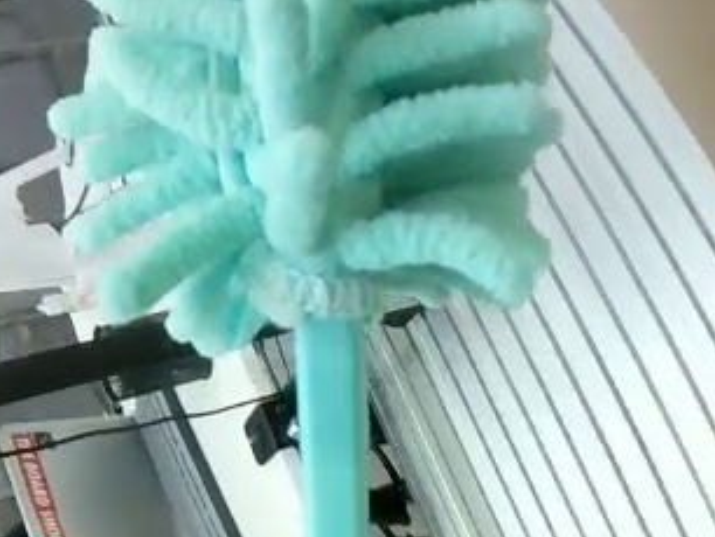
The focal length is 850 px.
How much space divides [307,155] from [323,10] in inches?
0.69

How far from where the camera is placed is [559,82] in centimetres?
51.1

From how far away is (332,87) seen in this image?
9.8cm

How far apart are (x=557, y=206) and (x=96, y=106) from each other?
45.3 cm

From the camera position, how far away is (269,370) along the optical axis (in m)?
0.74

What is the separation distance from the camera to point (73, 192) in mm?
1045

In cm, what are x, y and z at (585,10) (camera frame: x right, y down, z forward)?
(13.6, -15.7, 48.1)

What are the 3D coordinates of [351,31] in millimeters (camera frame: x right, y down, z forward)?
(-1, -29, 99)

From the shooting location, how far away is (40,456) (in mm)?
895

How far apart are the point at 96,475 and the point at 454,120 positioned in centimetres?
91.8

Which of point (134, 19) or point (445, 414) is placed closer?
point (134, 19)

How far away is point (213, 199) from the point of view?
10.6cm

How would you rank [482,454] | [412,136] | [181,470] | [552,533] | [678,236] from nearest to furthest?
[412,136] < [678,236] < [552,533] < [482,454] < [181,470]

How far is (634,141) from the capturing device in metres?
0.47

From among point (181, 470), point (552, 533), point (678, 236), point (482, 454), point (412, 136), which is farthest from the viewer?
point (181, 470)

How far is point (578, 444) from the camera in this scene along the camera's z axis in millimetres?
554

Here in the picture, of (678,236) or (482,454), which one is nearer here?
(678,236)

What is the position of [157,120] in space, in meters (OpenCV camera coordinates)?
(-0.025, -0.020, 0.106)

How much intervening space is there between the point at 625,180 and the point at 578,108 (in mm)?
55

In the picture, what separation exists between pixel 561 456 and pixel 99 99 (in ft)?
1.69

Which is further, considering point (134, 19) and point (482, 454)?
point (482, 454)

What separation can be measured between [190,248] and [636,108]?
41.5cm

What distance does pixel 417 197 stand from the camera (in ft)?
0.34
